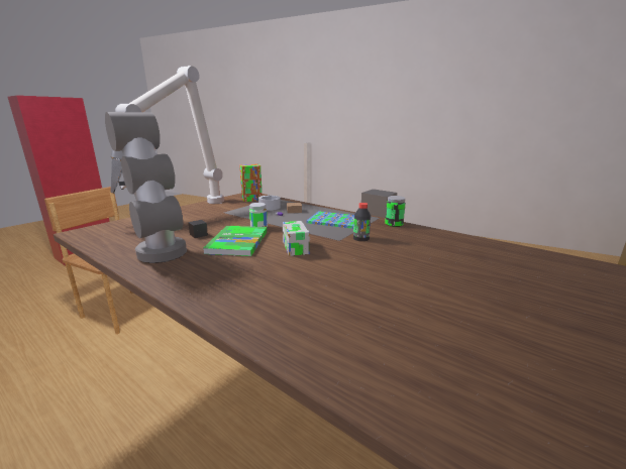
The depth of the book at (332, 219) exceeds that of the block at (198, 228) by 0.19 meters.
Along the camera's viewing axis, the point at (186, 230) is 1.25 meters out.
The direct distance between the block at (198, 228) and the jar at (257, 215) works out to 0.22 meters.
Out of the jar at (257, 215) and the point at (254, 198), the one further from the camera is the point at (254, 198).
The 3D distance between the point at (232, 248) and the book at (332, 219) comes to 0.48 meters.
